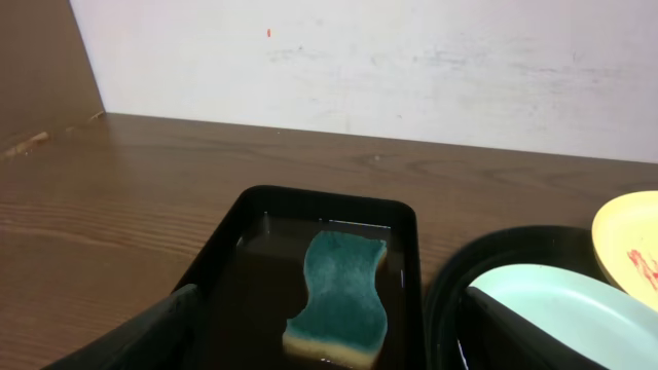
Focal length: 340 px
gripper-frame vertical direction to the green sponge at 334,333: down
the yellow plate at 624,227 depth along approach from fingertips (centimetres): 22.5
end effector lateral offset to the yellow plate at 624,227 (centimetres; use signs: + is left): -31.0
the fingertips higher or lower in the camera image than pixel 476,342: higher
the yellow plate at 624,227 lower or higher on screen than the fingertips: higher
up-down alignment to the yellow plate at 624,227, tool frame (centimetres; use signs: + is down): 12.1
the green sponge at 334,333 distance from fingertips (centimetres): 16.3
